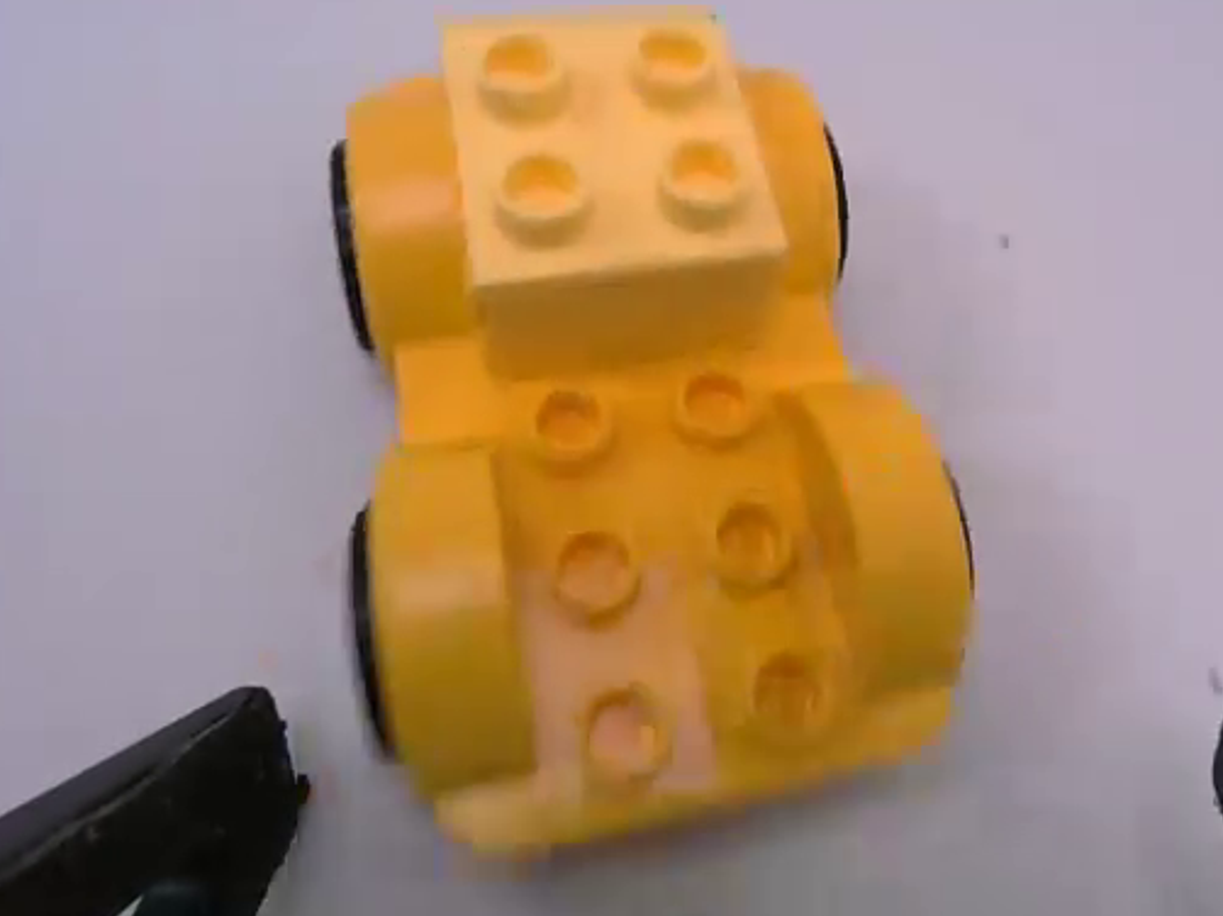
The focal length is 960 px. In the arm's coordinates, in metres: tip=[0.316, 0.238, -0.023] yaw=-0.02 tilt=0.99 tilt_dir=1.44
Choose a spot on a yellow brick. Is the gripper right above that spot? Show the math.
Yellow brick: at (615, 254)
Going straight down, the gripper lands at: (755, 736)
Error right in the picture ≈ -0.017 m
Error up in the picture ≈ 0.042 m
Picture right, in the arm's axes = (cos(yaw), sin(yaw)) = (cos(-0.02), sin(-0.02)) = (1.000, -0.020)
Picture up, in the arm's axes = (-sin(yaw), cos(yaw)) = (0.020, 1.000)
Move = error right · picture right + error up · picture up = -0.017 · (1.000, -0.020) + 0.042 · (0.020, 1.000) = (-0.016, 0.042) m
Goal = tip + move = (0.316, 0.238) + (-0.016, 0.042) = (0.300, 0.280) m
Distance to move = √((-0.016)² + 0.042²) = 0.045 m
Lined up (within 0.02 m)? 0.045 ≥ 0.02, so no
